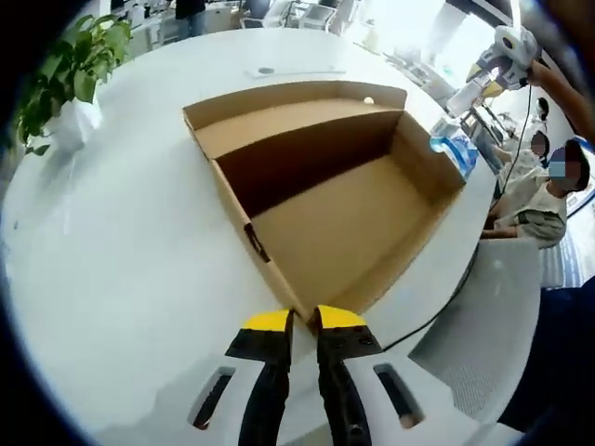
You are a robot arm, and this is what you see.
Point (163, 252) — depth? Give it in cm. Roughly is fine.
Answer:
18 centimeters.
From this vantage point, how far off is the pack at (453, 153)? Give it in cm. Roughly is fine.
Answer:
36 centimeters.
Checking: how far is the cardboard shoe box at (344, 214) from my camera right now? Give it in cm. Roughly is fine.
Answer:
24 centimeters.
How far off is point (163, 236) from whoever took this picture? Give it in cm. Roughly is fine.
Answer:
18 centimeters.
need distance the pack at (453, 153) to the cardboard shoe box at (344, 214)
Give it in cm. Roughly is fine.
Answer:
37 centimeters.
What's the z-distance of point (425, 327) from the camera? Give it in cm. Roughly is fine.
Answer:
21 centimeters.
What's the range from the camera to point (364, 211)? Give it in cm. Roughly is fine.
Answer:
25 centimeters.
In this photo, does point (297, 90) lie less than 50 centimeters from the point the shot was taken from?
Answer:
Yes.
